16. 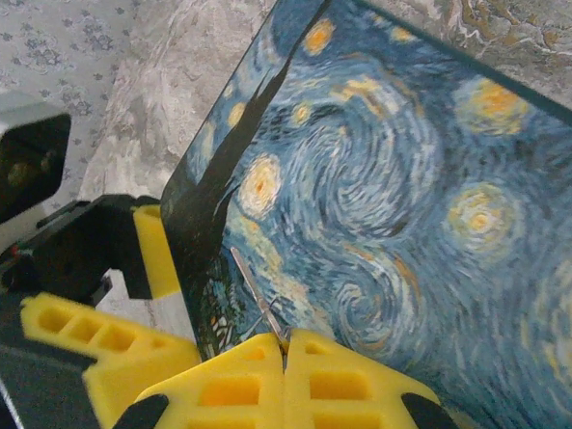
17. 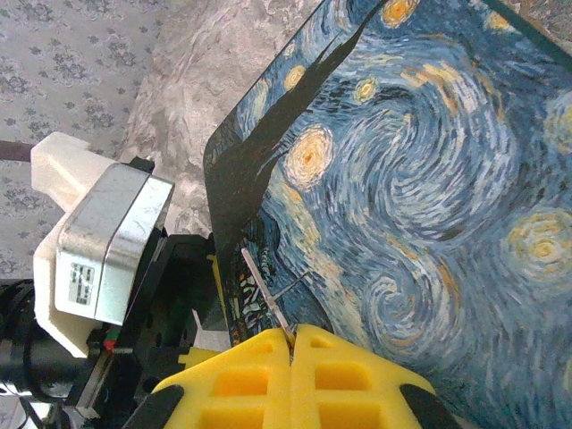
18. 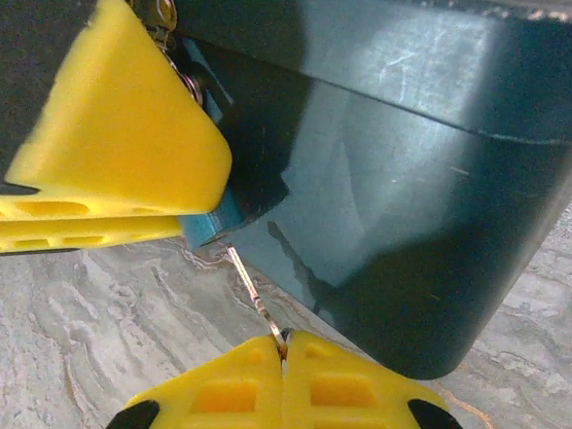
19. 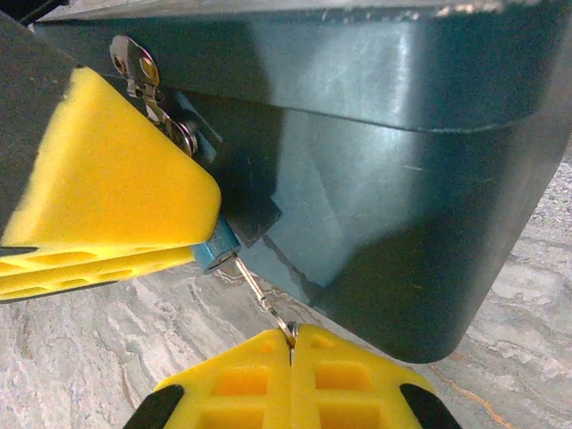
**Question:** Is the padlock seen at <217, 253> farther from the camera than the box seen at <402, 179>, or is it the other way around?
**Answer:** The padlock.

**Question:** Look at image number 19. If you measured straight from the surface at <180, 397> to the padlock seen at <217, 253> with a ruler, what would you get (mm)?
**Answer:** ~33 millimeters.

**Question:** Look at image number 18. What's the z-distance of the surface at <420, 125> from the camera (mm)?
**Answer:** ~60 millimeters.

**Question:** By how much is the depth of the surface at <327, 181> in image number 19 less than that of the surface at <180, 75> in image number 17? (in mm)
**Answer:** 387 millimeters.

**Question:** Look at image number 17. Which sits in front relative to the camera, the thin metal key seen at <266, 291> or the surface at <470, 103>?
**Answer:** The surface at <470, 103>.

